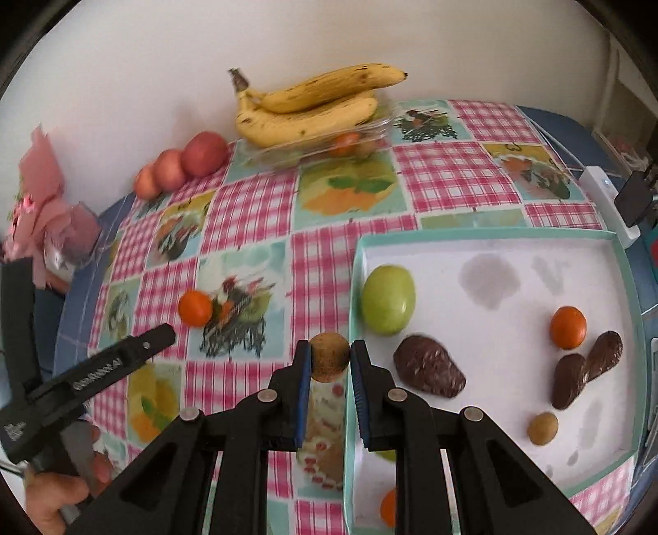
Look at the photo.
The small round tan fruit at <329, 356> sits 4.8 inches from the camera.
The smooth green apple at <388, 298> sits 6.4 inches from the camera.
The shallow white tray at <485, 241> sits 7.1 inches from the camera.
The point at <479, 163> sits 9.0 inches from the camera.
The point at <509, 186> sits 8.0 inches from the camera.
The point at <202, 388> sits 8.3 inches from the camera.
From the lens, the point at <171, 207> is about 13.6 inches away.
